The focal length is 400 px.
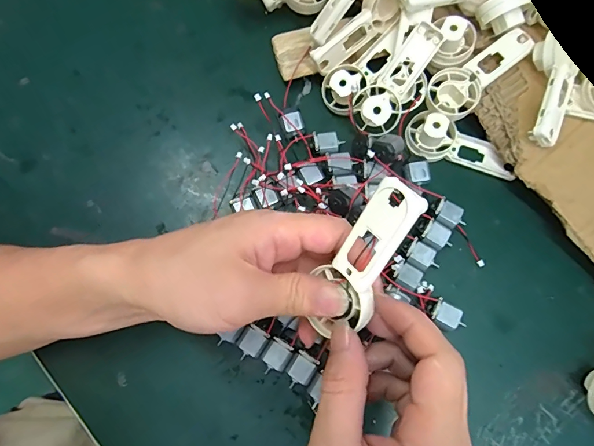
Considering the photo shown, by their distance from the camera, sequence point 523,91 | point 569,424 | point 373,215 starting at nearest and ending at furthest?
point 373,215, point 569,424, point 523,91

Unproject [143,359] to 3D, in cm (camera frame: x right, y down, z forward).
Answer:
(-11.3, 10.1, 29.4)

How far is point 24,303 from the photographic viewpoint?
0.23 meters

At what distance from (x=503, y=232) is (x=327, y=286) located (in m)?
0.18

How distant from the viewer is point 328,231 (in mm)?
214

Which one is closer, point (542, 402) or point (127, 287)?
point (127, 287)

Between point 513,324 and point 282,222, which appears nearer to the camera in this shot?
point 282,222

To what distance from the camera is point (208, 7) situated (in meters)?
0.38

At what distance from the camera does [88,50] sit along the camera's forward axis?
1.215 feet

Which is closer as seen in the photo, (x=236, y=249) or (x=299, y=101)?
(x=236, y=249)

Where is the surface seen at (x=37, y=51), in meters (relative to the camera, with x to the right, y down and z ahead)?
(-0.243, -0.160, 0.373)

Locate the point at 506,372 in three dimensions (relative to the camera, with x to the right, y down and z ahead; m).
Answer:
(0.150, 0.107, 0.284)

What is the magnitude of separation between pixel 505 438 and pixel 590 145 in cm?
22.4

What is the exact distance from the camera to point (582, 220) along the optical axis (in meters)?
0.29

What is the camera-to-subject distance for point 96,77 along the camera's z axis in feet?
1.19

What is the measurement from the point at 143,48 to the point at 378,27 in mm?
215

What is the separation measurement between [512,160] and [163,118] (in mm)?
291

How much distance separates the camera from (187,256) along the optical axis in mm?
196

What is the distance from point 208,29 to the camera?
0.38 m

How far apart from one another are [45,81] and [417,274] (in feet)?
1.20

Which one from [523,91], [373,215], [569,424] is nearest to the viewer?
[373,215]

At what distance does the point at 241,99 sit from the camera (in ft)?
1.17

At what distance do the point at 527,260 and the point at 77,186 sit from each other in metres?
0.37
